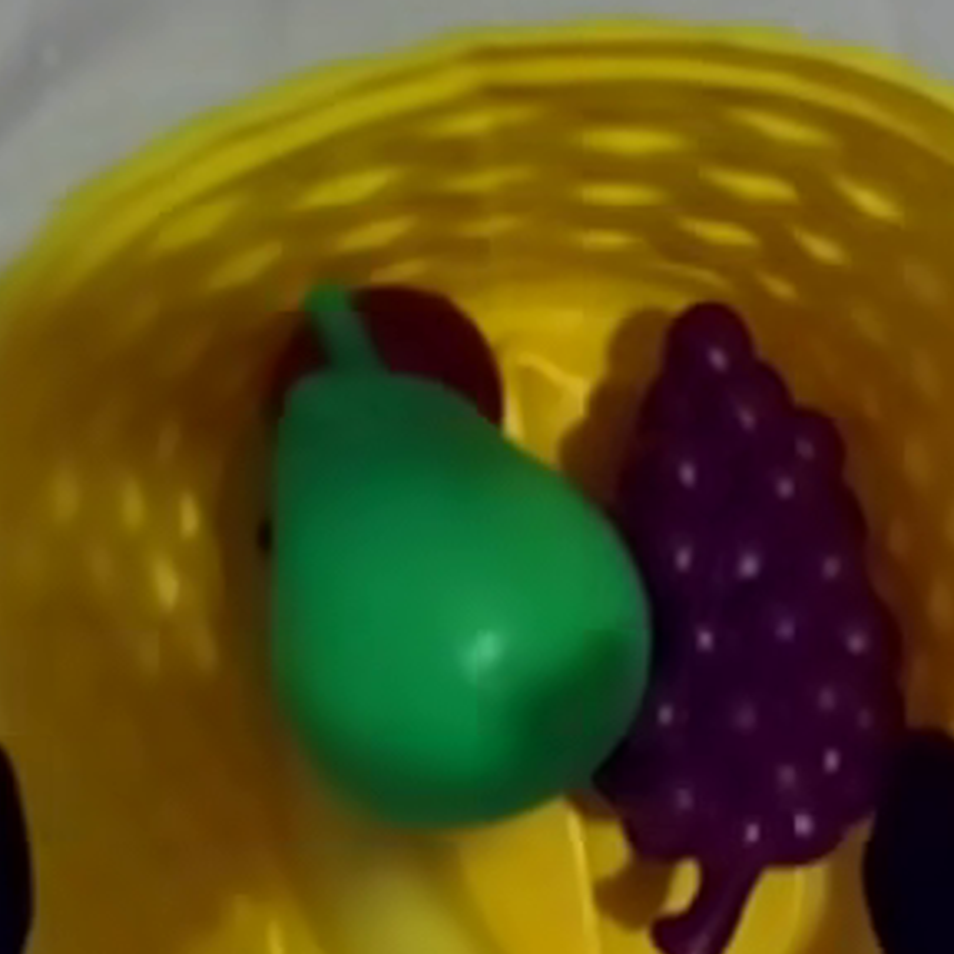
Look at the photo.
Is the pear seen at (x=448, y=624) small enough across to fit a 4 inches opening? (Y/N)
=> Y.
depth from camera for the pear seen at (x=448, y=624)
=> 21.7 centimeters.
